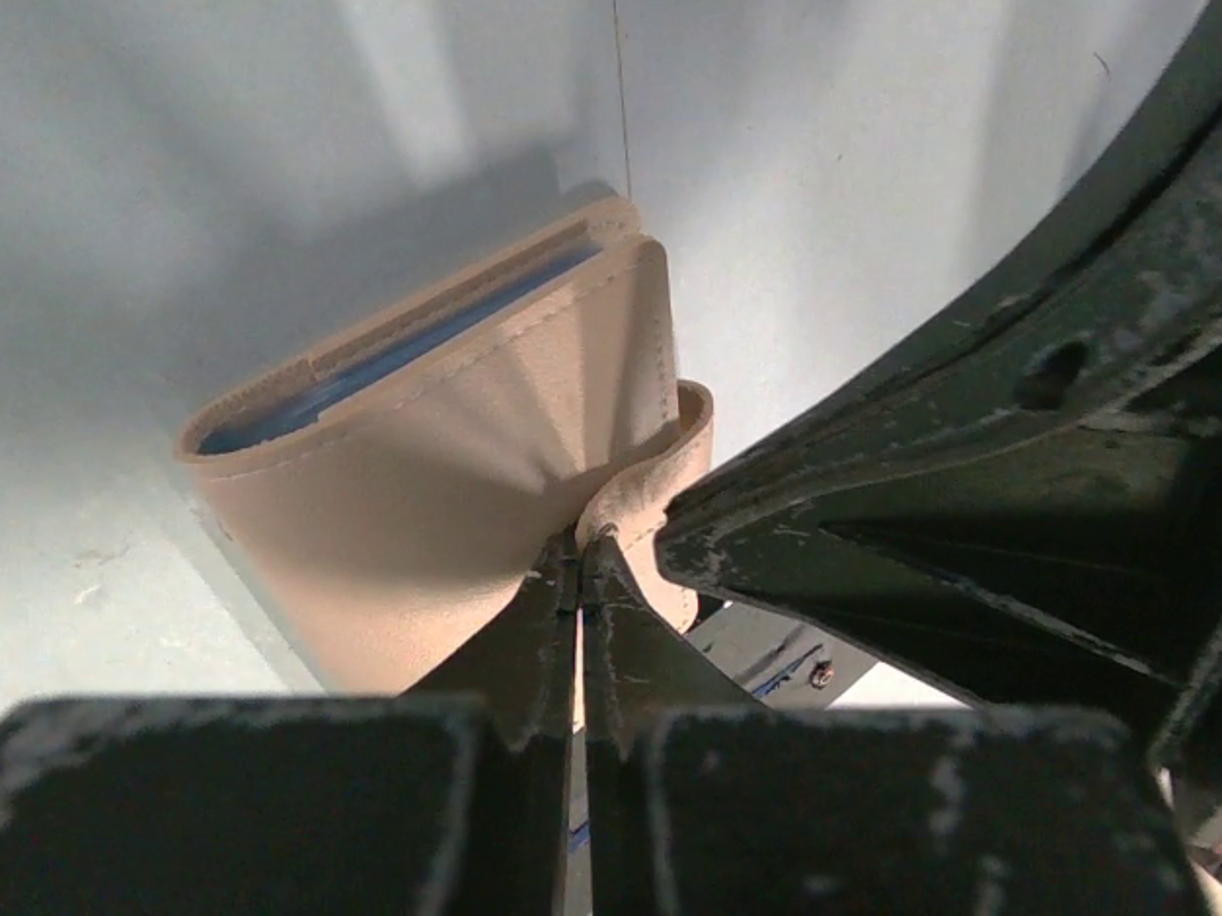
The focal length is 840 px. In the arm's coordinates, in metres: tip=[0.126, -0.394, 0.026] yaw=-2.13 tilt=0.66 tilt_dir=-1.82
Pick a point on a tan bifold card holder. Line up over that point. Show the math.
Tan bifold card holder: at (490, 419)
Going straight down, the gripper lands at: (518, 494)
Offset right in the picture: about -0.013 m
Offset up in the picture: about 0.033 m
Picture right, in the arm's axes = (cos(yaw), sin(yaw)) = (cos(-2.13), sin(-2.13)) = (-0.531, -0.848)
Picture up, in the arm's axes = (-sin(yaw), cos(yaw)) = (0.848, -0.531)
Move = offset right * picture right + offset up * picture up = -0.013 * (-0.531, -0.848) + 0.033 * (0.848, -0.531) = (0.035, -0.006) m
Goal = tip + move = (0.126, -0.394) + (0.035, -0.006) = (0.161, -0.400) m
Length of the move = sqrt(0.035^2 + (-0.006)^2) = 0.036 m
Already lined up (within 0.02 m)? 0.036 >= 0.02, so no
